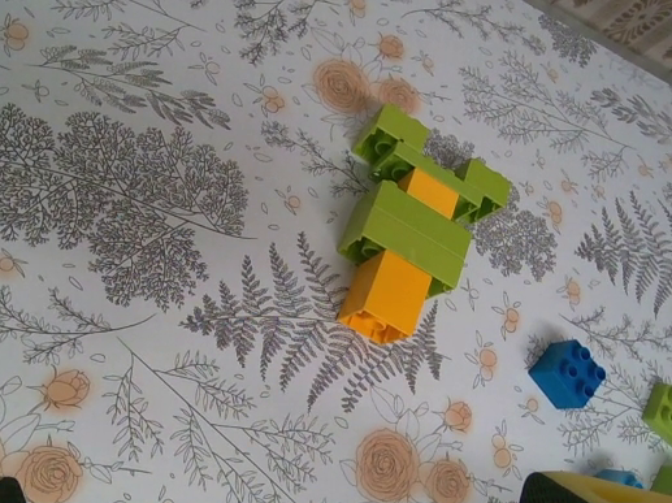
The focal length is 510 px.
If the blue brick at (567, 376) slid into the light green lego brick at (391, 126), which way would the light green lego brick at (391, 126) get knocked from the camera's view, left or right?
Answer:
left
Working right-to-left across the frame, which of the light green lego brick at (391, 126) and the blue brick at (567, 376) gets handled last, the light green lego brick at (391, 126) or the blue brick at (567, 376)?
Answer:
the light green lego brick
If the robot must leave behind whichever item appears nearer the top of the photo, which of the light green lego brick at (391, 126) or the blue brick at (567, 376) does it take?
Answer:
the blue brick
